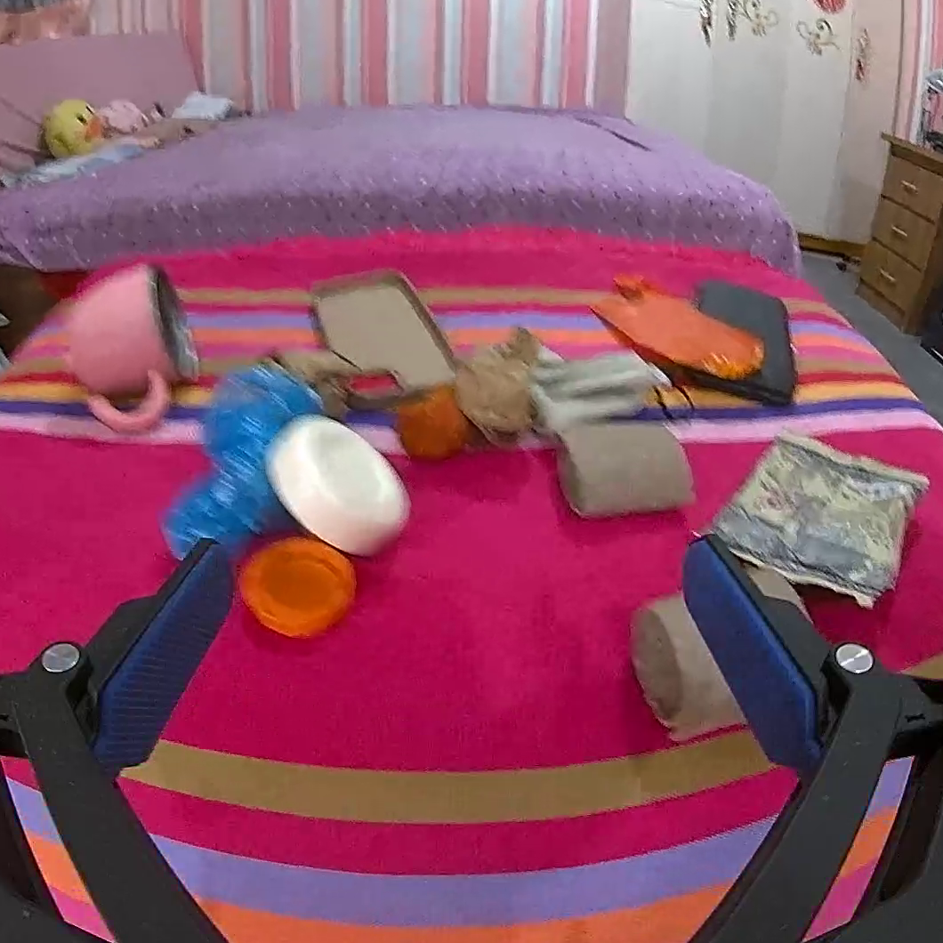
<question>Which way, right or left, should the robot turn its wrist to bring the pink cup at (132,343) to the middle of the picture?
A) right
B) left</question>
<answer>B)</answer>
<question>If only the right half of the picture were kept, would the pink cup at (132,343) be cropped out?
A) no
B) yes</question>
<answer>B)</answer>
